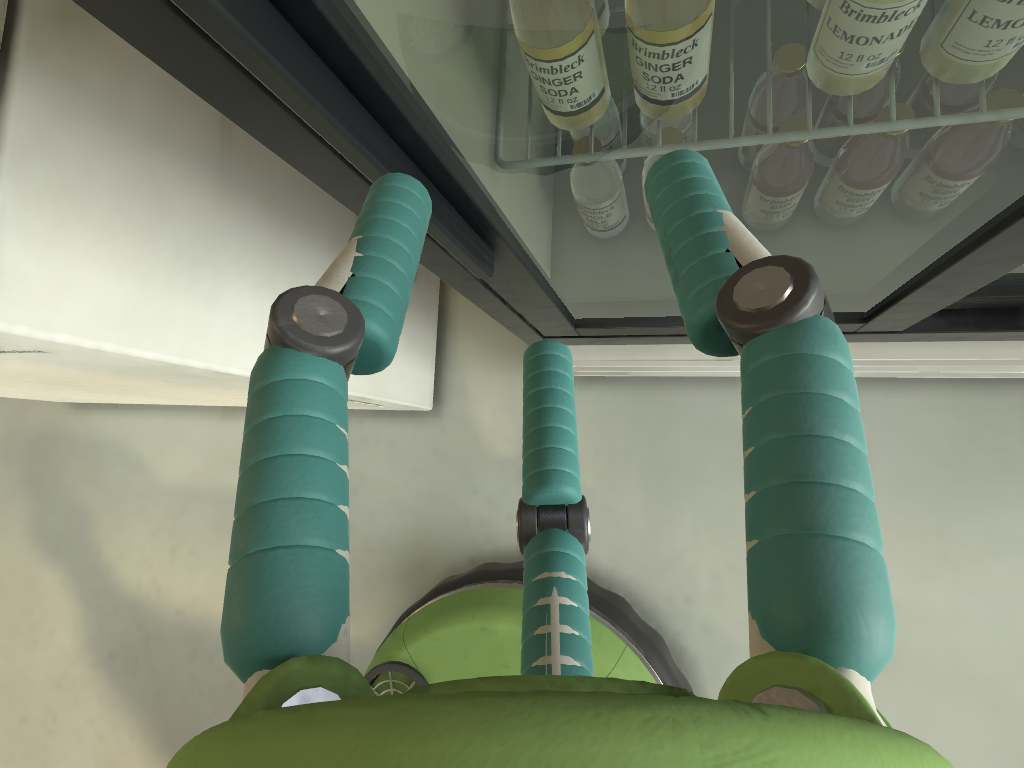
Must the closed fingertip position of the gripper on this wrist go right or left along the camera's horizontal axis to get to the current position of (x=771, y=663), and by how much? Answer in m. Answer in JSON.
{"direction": "right", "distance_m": 0.018}

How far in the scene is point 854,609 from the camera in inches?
2.13

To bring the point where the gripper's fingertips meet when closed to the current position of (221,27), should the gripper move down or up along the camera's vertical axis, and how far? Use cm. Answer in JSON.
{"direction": "up", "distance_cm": 9.4}

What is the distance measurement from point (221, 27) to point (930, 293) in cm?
57.5

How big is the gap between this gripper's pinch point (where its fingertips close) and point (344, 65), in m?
0.17

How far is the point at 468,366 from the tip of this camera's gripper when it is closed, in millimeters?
1020

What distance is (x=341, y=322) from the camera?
8.5 cm

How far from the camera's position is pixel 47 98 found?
17.03 inches

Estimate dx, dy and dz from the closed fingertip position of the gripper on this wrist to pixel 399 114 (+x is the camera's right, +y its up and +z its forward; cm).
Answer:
(-6.0, 10.5, 13.8)

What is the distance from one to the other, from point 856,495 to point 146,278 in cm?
59.7

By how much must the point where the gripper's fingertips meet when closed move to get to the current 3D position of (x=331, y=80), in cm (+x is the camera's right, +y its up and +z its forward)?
(-8.2, 10.3, 10.6)

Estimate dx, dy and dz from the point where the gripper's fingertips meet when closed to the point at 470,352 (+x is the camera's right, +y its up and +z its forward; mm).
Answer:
(-91, 41, 1018)

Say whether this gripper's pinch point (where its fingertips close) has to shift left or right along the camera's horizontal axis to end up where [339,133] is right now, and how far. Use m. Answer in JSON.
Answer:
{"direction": "left", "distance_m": 0.082}

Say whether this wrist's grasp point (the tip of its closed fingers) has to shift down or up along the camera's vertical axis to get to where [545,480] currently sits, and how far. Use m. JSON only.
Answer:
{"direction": "down", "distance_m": 0.045}

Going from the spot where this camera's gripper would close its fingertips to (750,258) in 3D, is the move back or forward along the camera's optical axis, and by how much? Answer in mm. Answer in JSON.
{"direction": "back", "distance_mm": 40}

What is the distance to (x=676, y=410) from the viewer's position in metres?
1.02

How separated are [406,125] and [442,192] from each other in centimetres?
7.2

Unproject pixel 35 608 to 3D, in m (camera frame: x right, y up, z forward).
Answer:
(-1.170, -0.551, 1.381)

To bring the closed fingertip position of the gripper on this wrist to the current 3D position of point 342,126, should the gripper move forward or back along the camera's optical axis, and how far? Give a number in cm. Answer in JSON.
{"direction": "forward", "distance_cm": 11.5}

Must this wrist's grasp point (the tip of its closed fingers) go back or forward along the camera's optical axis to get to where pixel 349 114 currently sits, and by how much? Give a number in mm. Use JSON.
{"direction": "forward", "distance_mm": 119}
